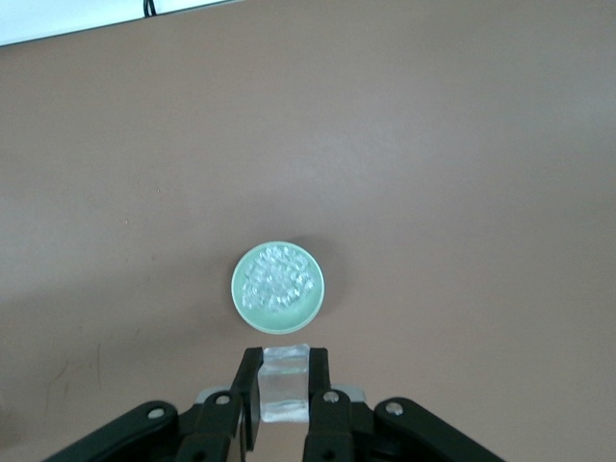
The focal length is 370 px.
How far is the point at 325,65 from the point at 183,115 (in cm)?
23.1

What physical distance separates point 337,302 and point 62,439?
496mm

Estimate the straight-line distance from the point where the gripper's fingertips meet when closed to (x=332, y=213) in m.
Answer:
0.435

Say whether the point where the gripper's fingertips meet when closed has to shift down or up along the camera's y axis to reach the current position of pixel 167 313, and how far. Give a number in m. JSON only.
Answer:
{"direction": "down", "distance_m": 0.068}

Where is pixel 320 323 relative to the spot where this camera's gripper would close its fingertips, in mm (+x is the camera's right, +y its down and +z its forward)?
(27, 87, 436)

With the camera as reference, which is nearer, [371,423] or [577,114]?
[371,423]

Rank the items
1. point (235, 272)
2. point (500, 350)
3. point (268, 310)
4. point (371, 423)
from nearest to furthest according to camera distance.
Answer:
point (371, 423), point (235, 272), point (268, 310), point (500, 350)

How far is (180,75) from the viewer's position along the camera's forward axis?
0.562 m

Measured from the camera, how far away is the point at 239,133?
0.572m

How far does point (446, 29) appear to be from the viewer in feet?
1.886

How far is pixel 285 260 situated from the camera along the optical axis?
1.853 ft

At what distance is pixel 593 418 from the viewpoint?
2.086 feet

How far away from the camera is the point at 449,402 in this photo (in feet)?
2.037

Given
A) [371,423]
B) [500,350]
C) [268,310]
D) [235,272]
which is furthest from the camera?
[500,350]

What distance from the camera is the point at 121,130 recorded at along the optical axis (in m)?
0.563

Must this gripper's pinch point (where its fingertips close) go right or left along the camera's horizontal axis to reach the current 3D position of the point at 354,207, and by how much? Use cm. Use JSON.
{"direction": "right", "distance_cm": 8.1}

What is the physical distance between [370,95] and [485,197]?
0.246 m

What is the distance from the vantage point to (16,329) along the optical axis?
1.898 ft

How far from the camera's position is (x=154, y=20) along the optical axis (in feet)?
1.819

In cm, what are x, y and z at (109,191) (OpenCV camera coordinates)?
(-30.9, -6.4, 56.9)

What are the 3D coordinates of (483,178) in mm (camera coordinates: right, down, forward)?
(278, -87, 594)

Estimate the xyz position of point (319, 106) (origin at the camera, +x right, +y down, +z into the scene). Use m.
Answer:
(0.014, -0.195, 0.574)

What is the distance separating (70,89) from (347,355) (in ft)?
1.954

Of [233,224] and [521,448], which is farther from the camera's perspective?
[521,448]

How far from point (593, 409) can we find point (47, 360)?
2.983 ft

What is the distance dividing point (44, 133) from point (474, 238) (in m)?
0.687

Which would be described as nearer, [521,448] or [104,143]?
[104,143]
